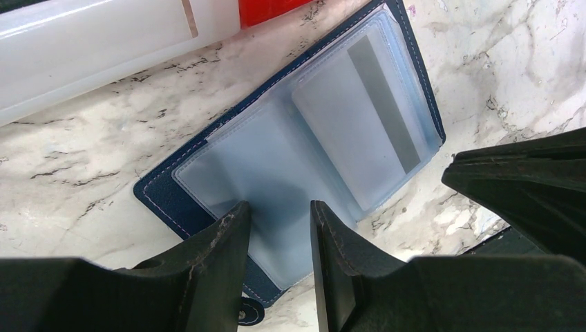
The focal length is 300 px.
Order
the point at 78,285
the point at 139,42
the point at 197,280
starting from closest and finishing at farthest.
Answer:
the point at 78,285 < the point at 197,280 < the point at 139,42

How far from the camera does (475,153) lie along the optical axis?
0.450ft

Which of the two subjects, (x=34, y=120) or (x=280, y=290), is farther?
(x=280, y=290)

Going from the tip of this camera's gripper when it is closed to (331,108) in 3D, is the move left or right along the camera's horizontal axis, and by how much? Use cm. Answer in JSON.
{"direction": "right", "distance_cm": 2.5}

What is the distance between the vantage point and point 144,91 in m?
0.122

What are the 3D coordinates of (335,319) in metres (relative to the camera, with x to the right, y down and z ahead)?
(0.009, 0.035, 0.070)

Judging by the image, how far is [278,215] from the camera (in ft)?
0.521

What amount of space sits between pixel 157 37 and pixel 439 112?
6.58 inches

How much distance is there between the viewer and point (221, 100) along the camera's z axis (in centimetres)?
13.6

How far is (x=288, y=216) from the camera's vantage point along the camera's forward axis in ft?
0.529

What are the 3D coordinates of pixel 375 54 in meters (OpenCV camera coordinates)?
(0.041, -0.059, 0.153)

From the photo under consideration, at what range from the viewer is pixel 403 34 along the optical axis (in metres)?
0.157

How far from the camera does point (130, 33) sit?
84mm

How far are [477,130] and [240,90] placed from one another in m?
0.176

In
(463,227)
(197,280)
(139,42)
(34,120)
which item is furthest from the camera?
(463,227)

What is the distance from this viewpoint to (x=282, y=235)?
0.536 ft

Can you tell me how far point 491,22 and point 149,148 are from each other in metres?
0.216

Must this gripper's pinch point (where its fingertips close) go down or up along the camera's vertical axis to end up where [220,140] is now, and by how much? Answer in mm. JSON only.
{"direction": "up", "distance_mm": 32}

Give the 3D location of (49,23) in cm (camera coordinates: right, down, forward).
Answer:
(-6.0, -3.6, 7.3)

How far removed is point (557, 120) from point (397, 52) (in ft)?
0.647

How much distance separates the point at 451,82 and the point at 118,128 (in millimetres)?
190

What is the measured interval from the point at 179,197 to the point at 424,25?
0.163m

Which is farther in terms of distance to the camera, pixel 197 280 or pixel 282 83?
pixel 282 83

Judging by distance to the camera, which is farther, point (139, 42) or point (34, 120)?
point (34, 120)

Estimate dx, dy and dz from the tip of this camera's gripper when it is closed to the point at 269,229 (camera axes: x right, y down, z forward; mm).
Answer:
(-7, 13, 10)

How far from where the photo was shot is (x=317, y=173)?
0.525 feet

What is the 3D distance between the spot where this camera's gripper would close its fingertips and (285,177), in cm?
1.6
